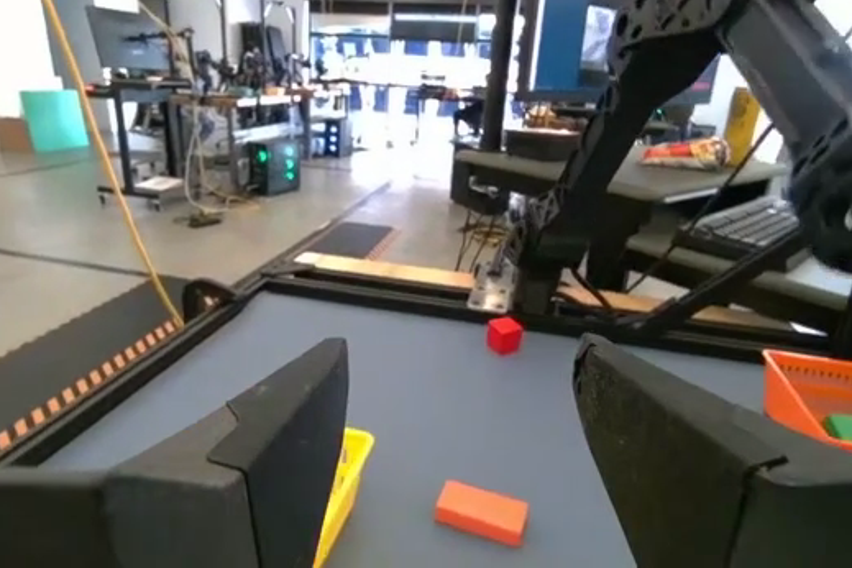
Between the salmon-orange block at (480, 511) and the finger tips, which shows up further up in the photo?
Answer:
The finger tips are further up in the photo.
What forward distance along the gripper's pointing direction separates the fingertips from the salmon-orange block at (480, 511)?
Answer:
20.2 centimeters forward.
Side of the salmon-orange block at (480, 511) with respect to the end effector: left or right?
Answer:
Going by the photo, right.
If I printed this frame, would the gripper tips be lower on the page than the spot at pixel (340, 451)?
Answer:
No.
